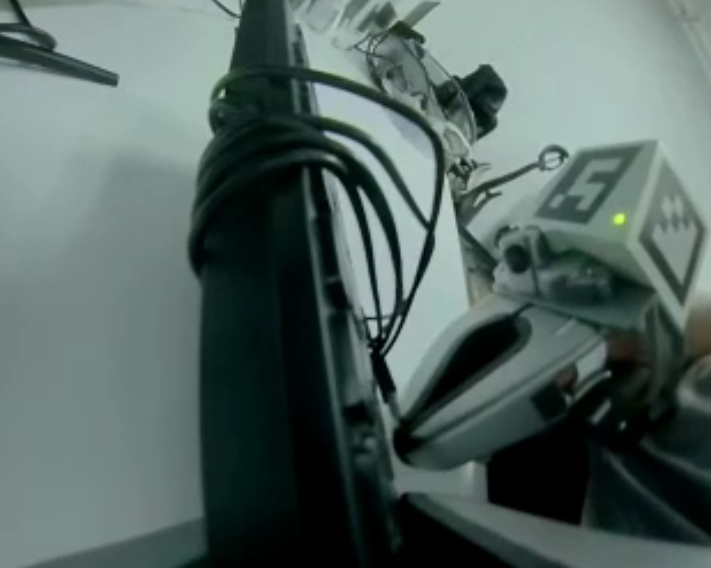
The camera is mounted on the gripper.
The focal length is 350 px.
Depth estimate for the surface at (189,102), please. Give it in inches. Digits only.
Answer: 10.3
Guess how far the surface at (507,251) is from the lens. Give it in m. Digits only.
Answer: 0.185
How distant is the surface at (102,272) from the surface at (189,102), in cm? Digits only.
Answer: 19.4
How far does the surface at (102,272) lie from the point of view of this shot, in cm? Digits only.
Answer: 13.6
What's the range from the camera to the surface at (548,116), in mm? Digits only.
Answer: 2470
